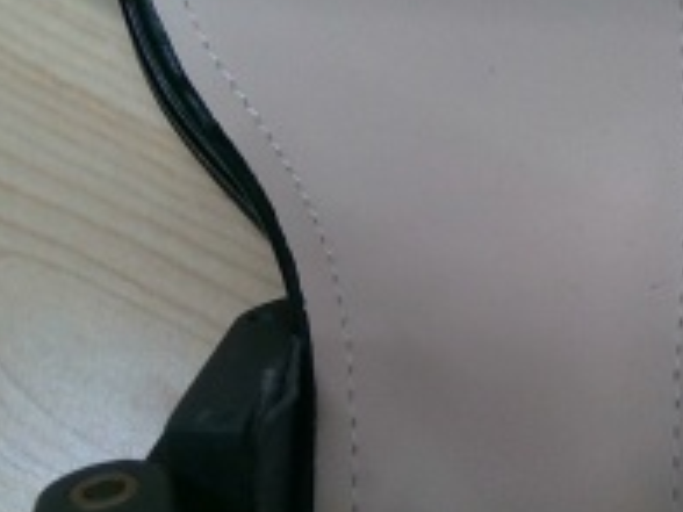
Prompt: Pick the nearer of the spot at (40, 238) and the spot at (545, 40).
A. the spot at (545, 40)
B. the spot at (40, 238)
Response: A

Prompt: Which is further off, the spot at (15, 398) or the spot at (649, 269)?
A. the spot at (649, 269)
B. the spot at (15, 398)
Response: B

Prompt: Where along the depth axis is the spot at (541, 496), counting from the camera?
A. 7.3 cm
B. 14.2 cm
C. 1.9 cm
D. 3.7 cm
Response: A

Prompt: In three-dimensional space, how far apart are the spot at (40, 238) and the spot at (15, 398)?
Response: 2.7 cm.

Prompt: Am I right that the spot at (238, 207) is closer to the camera than the spot at (489, 506), or not?
A. Yes
B. No
Response: B

Prompt: What's the 3D distance the spot at (238, 207) to the spot at (649, 269)?
A. 6.7 cm
B. 4.5 cm
Response: A

Prompt: What's the length of the vector from the spot at (541, 496) to the spot at (545, 40)?
A. 7.6 cm
B. 12.1 cm
C. 4.8 cm
Response: C

